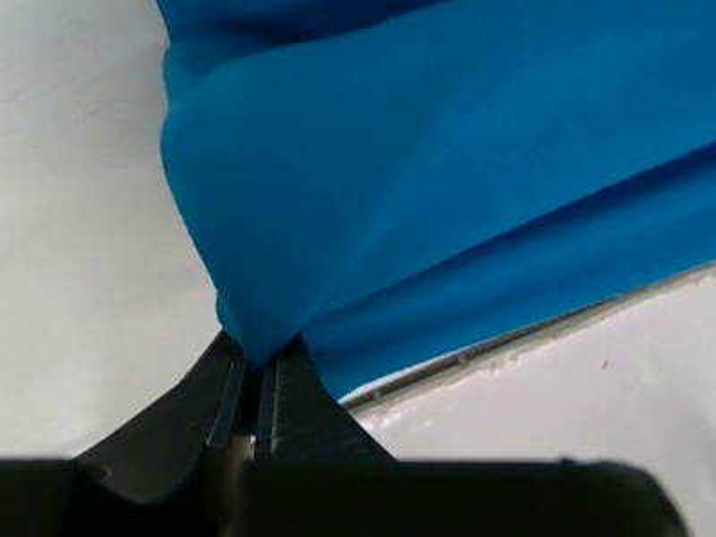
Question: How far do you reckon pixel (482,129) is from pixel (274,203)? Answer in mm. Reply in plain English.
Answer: About 50 millimeters.

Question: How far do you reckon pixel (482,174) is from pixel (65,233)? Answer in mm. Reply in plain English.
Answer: About 175 millimeters.

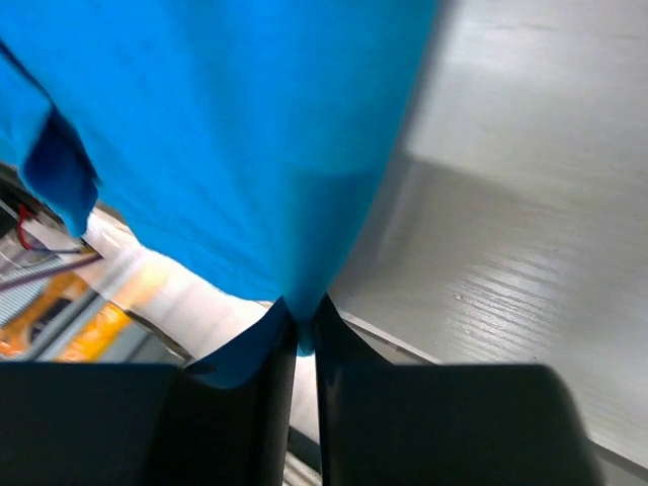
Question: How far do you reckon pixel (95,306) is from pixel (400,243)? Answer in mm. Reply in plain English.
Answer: About 893 millimeters.

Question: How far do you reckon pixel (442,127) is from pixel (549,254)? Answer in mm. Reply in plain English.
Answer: About 31 millimeters.

